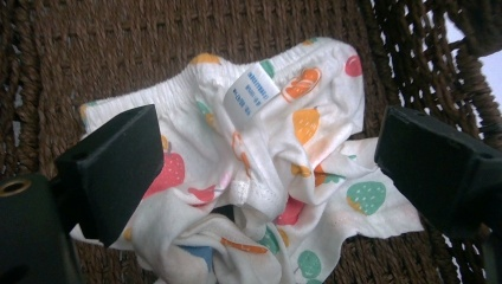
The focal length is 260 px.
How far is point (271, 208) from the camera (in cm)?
12.2
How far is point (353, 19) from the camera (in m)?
0.201
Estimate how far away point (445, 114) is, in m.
0.149
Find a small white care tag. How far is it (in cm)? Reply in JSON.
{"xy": [253, 90], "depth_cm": 11.3}
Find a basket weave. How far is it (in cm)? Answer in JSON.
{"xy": [89, 50], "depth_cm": 16.8}
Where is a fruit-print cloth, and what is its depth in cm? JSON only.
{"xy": [303, 184], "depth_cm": 13.9}
